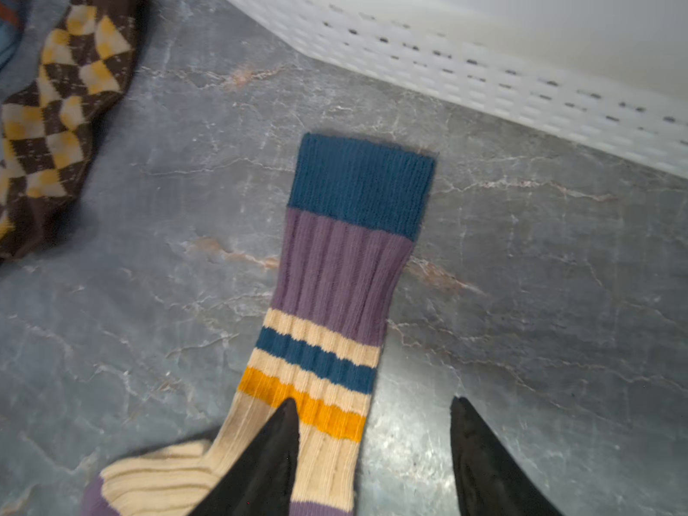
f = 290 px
the tan argyle sock at (40,157) forward offset from the fingertips along the gripper's pointing direction (m)	0.147
jaw alignment to the tan argyle sock at (40,157) (m)	left: 0.237, then up: 0.052
